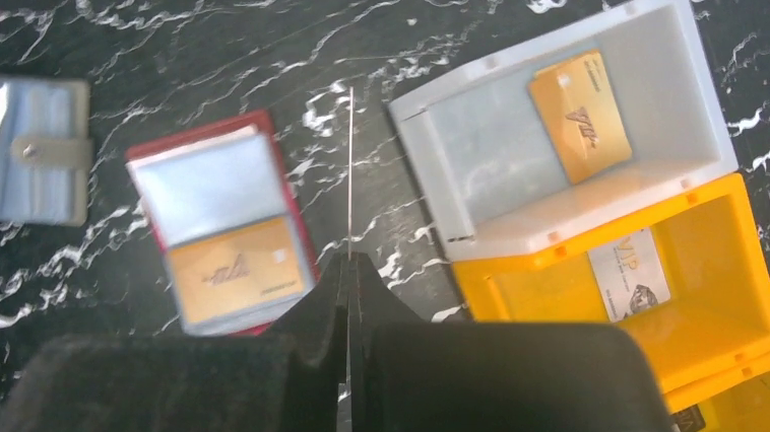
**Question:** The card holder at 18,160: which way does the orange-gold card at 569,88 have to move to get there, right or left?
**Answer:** Left.

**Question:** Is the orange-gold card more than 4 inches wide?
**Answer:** No.

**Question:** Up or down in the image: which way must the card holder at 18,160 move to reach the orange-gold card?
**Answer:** Up.

